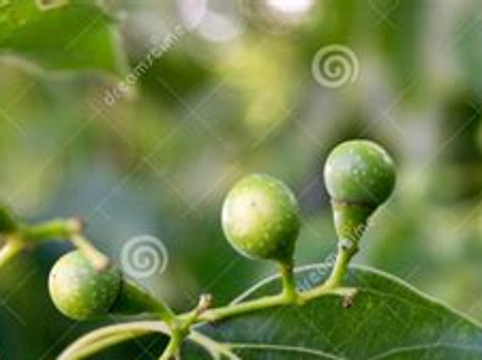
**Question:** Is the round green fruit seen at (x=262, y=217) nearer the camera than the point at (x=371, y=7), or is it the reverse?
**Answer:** round green fruit seen at (x=262, y=217)

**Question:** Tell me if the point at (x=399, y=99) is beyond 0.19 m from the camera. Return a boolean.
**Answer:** true

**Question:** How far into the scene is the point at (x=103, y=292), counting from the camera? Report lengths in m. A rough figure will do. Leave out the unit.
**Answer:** 0.27

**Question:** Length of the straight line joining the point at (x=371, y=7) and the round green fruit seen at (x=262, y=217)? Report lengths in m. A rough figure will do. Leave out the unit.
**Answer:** 0.17

